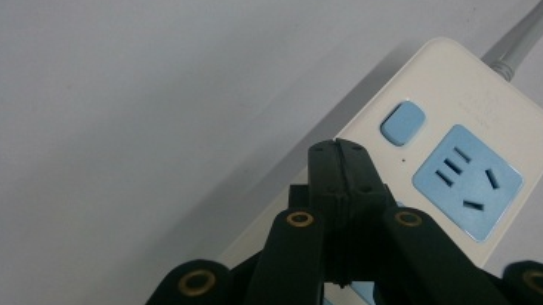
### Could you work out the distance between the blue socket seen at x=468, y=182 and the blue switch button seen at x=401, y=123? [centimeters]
3

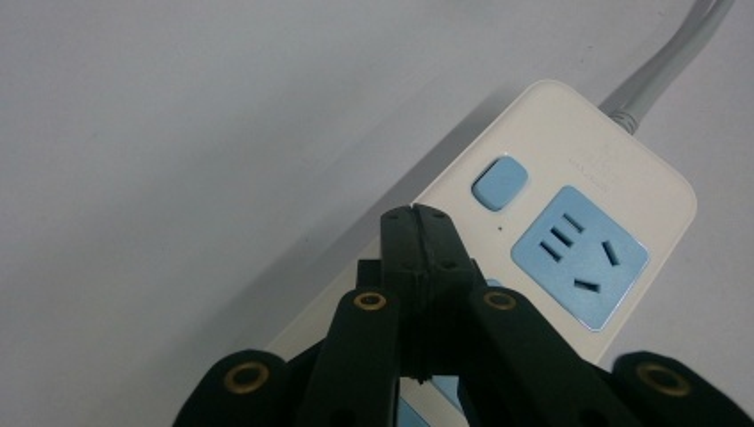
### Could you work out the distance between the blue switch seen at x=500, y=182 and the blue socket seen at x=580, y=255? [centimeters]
3

